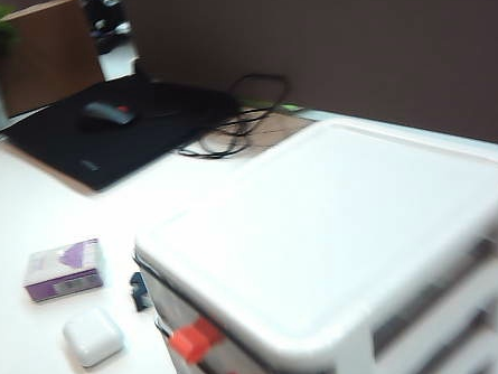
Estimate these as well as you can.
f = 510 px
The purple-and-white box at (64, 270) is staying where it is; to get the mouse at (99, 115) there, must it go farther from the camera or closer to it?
closer
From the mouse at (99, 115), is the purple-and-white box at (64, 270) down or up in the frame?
down
